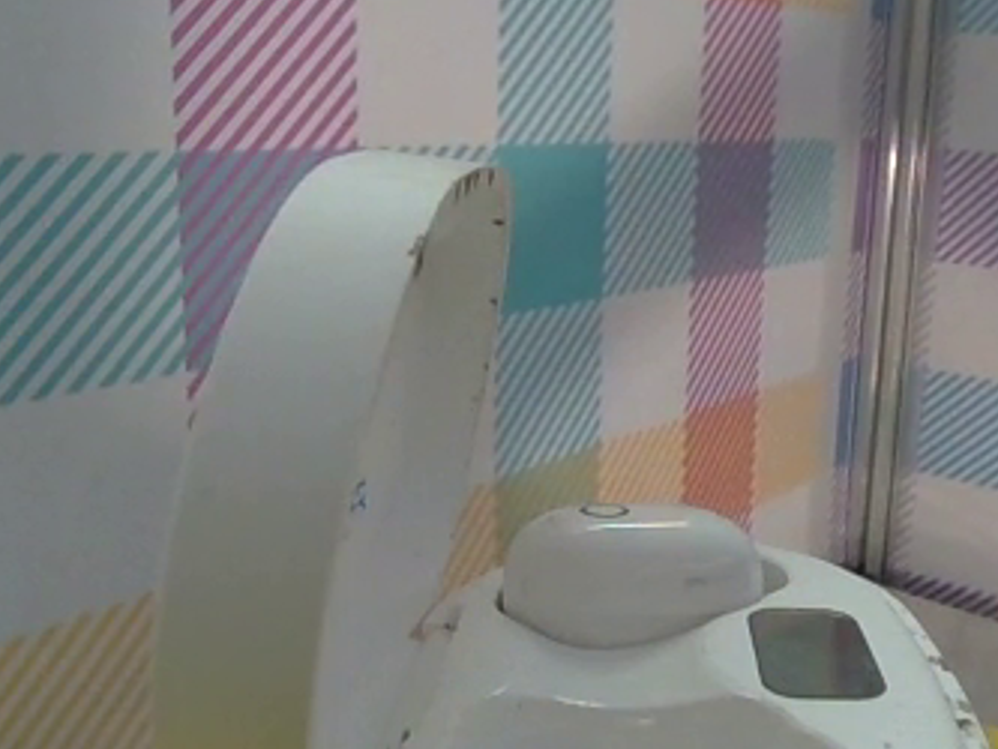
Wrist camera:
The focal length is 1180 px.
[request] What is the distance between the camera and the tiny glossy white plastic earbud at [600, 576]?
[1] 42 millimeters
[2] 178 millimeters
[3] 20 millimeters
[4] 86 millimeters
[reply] [4] 86 millimeters
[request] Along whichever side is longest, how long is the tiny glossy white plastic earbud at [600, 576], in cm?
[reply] 2.0 centimeters.
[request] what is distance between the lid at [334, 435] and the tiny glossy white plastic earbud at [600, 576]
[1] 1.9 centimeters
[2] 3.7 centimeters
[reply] [2] 3.7 centimeters
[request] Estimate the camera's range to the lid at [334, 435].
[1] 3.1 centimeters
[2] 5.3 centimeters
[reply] [2] 5.3 centimeters
